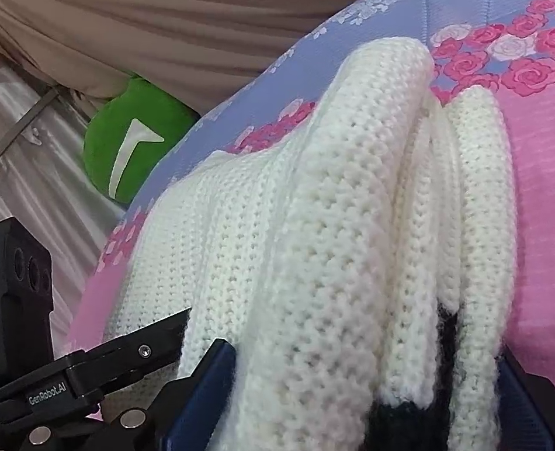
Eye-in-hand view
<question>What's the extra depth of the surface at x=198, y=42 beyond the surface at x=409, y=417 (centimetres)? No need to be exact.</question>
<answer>Approximately 54 cm.</answer>
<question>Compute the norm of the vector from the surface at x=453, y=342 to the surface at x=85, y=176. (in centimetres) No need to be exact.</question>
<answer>97 cm</answer>
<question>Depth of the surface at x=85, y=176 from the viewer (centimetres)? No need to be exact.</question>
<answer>Approximately 86 cm.</answer>
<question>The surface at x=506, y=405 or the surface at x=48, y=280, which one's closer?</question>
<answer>It looks like the surface at x=506, y=405 is nearer.</answer>
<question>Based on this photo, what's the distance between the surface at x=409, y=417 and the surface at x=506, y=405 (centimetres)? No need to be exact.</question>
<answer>Close to 3 cm.</answer>
